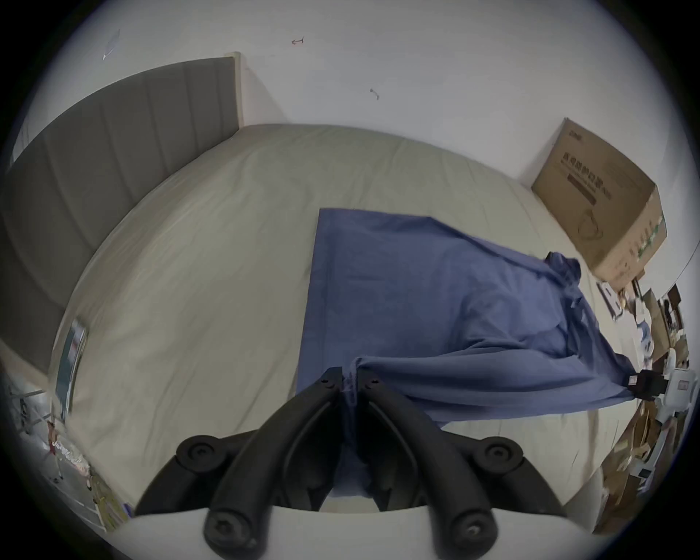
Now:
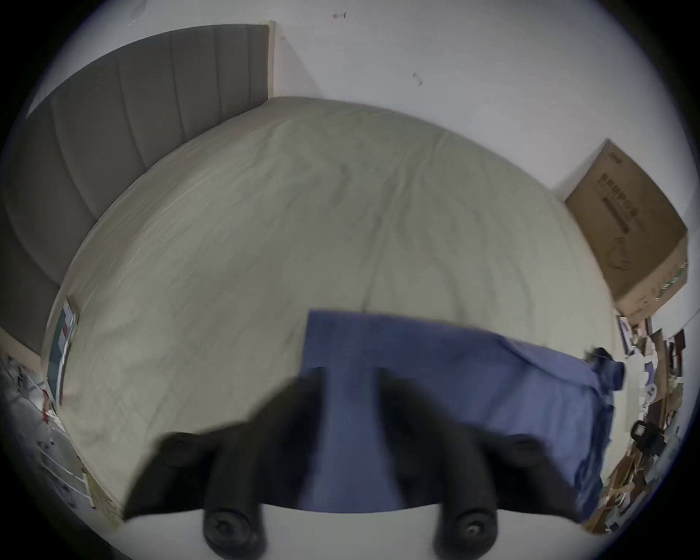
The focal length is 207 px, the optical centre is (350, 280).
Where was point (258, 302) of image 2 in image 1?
[246, 300]
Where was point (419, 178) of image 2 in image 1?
[376, 186]
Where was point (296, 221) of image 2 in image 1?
[272, 235]
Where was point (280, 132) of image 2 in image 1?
[253, 161]
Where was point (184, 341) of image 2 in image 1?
[188, 338]
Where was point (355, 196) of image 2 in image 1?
[319, 210]
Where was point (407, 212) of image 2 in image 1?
[364, 217]
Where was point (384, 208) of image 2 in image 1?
[344, 216]
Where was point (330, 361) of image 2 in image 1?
[307, 338]
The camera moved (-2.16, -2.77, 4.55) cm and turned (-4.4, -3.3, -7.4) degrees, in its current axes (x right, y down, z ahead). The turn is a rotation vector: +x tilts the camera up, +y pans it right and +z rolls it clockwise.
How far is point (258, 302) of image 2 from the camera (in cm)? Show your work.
Match in image 1: (246, 300)
Lens distortion: too large to triangulate
Depth by eye ≈ 17.3 cm
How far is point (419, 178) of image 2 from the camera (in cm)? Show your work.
Match in image 1: (376, 186)
Lens distortion: too large to triangulate
Depth by eye ≈ 32.3 cm
